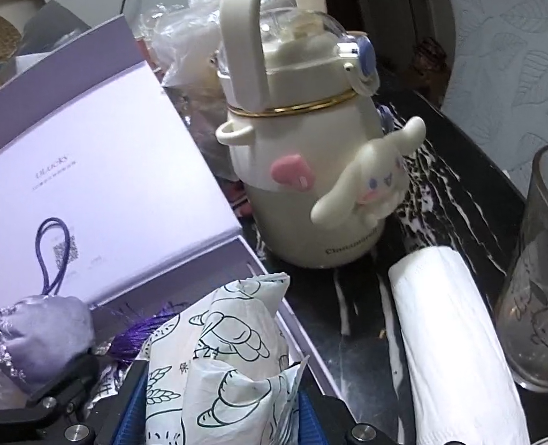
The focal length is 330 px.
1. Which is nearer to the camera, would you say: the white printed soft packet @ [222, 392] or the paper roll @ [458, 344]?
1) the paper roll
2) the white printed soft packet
2
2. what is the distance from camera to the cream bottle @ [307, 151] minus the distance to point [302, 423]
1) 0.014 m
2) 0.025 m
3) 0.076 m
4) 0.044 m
3
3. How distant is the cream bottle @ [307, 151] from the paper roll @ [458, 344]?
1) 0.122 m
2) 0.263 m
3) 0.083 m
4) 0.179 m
1
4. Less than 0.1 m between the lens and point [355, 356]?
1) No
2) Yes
1
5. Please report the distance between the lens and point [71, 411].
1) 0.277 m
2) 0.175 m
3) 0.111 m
3
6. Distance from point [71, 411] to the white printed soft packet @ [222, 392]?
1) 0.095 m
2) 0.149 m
1
